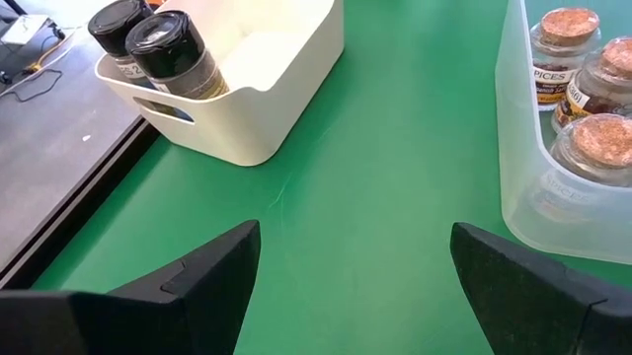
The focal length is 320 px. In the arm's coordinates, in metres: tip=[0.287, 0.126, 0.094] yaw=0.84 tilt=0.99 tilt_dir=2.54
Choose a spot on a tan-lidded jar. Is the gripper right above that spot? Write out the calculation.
Tan-lidded jar: pixel (591, 149)
Spot straight below the gripper: (370, 311)
Offset right in the image ≈ 0.116 m
Offset up in the image ≈ 0.053 m
Image right, in the arm's axes = (cos(yaw), sin(yaw)) = (cos(0.84), sin(0.84)) = (0.667, 0.745)
Image up, in the arm's axes = (-sin(yaw), cos(yaw)) = (-0.745, 0.667)
Move = offset right × image right + offset up × image up = 0.116 × (0.667, 0.745) + 0.053 × (-0.745, 0.667) = (0.038, 0.122) m
Target = tip + move = (0.287, 0.126) + (0.038, 0.122) = (0.325, 0.248) m
Distance to move = √(0.038² + 0.122²) = 0.128 m
Lined up (within 0.02 m)? 0.128 ≥ 0.02, so no
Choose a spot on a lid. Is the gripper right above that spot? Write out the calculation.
Lid: pixel (165, 42)
Spot straight below the gripper: (370, 311)
Offset right in the image ≈ -0.103 m
Offset up in the image ≈ 0.132 m
Image right, in the arm's axes = (cos(yaw), sin(yaw)) = (cos(0.84), sin(0.84)) = (0.667, 0.745)
Image up, in the arm's axes = (-sin(yaw), cos(yaw)) = (-0.745, 0.667)
Move = offset right × image right + offset up × image up = -0.103 × (0.667, 0.745) + 0.132 × (-0.745, 0.667) = (-0.167, 0.011) m
Target = tip + move = (0.287, 0.126) + (-0.167, 0.011) = (0.120, 0.137) m
Distance to move = √((-0.167)² + 0.011²) = 0.167 m
Lined up (within 0.02 m)? 0.167 ≥ 0.02, so no
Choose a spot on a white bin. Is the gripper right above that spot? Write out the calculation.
White bin: pixel (273, 38)
Spot straight below the gripper: (370, 311)
Offset right in the image ≈ -0.079 m
Offset up in the image ≈ 0.292 m
Image right, in the arm's axes = (cos(yaw), sin(yaw)) = (cos(0.84), sin(0.84)) = (0.667, 0.745)
Image up, in the arm's axes = (-sin(yaw), cos(yaw)) = (-0.745, 0.667)
Move = offset right × image right + offset up × image up = -0.079 × (0.667, 0.745) + 0.292 × (-0.745, 0.667) = (-0.270, 0.136) m
Target = tip + move = (0.287, 0.126) + (-0.270, 0.136) = (0.017, 0.262) m
Distance to move = √((-0.270)² + 0.136²) = 0.302 m
Lined up (within 0.02 m)? 0.302 ≥ 0.02, so no
